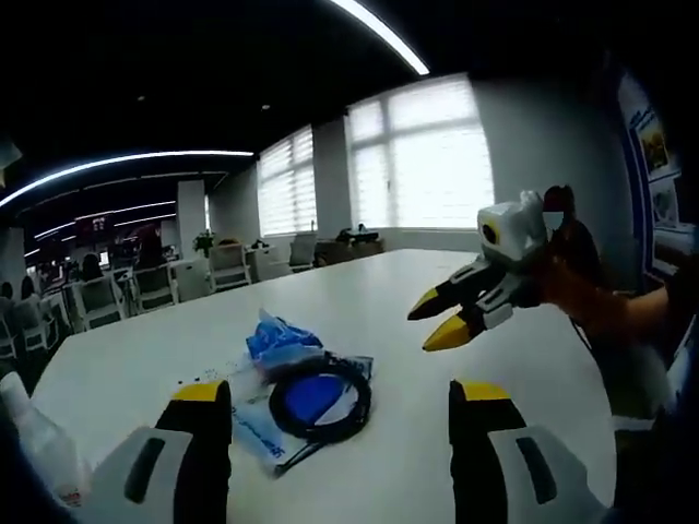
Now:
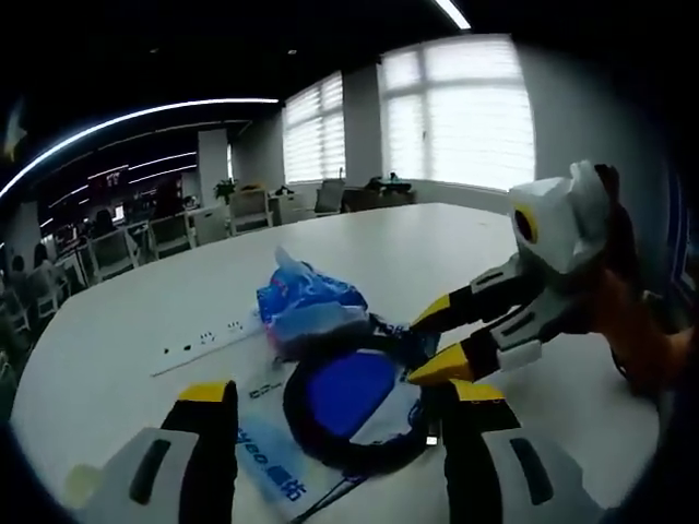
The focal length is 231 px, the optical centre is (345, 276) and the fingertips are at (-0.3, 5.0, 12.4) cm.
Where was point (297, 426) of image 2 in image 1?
[278, 416]
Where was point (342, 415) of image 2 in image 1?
[308, 410]
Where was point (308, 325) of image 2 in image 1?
[284, 358]
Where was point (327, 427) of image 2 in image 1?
[298, 416]
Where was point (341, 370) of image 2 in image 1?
[307, 386]
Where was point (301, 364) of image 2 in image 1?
[280, 382]
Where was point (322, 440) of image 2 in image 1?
[295, 424]
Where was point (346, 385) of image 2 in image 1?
[310, 394]
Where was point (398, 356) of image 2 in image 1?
[345, 376]
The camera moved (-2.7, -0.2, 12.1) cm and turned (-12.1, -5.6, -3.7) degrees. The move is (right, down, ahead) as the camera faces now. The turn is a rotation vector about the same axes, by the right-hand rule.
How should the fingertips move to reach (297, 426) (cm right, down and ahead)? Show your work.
In image 1: (278, 416)
Lens distortion: too large to triangulate
Depth ≈ 13.9 cm
Right of the camera ≈ -3.5 cm
Down from the camera ≈ 10.9 cm
From the fingertips = (right, down, depth) − fingertips = (-3.5, 10.9, 13.9) − (-0.3, 5.0, 12.4) = (-3.2, 5.9, 1.5) cm
Between the fingers? no
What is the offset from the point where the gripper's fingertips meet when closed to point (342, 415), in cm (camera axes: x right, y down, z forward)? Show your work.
In image 1: (308, 410)
Lens distortion: too large to triangulate
Depth ≈ 15.4 cm
Right of the camera ≈ -0.2 cm
Down from the camera ≈ 10.7 cm
From the fingertips = (right, down, depth) − fingertips = (-0.2, 10.7, 15.4) − (-0.3, 5.0, 12.4) = (0.1, 5.7, 3.0) cm
Between the fingers? no
